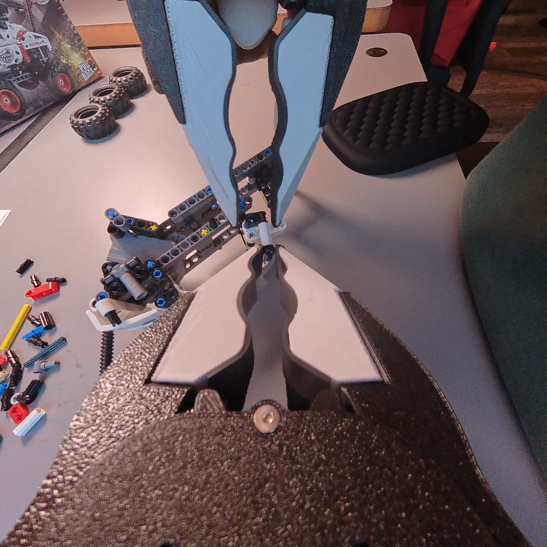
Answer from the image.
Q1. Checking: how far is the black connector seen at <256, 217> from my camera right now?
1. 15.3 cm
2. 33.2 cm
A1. 1.

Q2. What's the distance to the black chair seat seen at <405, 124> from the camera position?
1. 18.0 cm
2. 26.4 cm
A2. 2.

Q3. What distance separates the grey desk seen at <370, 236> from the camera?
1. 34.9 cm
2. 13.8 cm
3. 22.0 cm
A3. 3.

